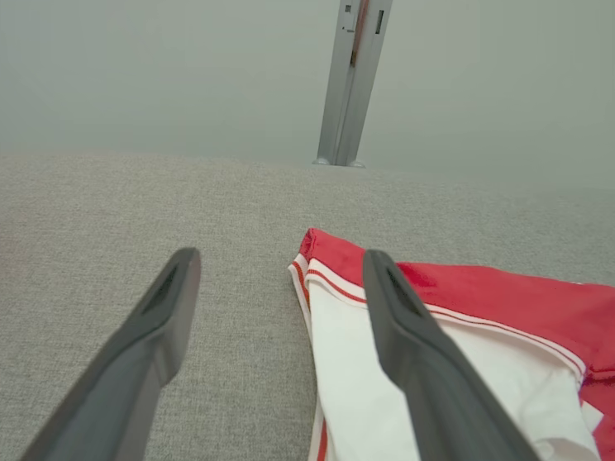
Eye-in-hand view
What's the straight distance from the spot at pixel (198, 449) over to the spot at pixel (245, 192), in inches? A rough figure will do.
10

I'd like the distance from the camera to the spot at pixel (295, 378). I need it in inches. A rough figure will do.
9

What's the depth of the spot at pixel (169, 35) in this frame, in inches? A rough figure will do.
25

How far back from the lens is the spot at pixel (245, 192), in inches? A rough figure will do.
15

